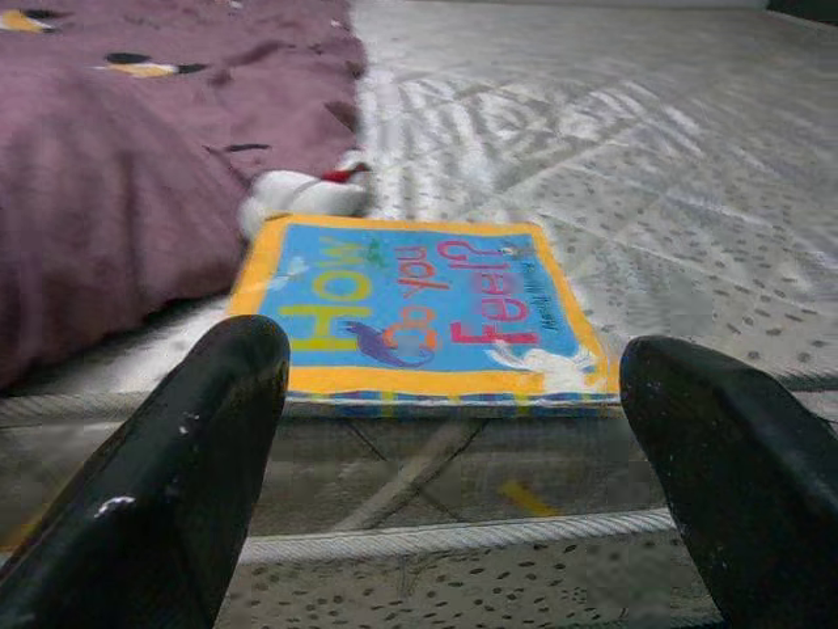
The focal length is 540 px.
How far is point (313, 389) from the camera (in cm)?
22.8
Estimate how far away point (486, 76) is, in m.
0.721
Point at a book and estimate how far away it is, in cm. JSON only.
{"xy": [394, 311], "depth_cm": 27.9}
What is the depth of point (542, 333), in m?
0.271
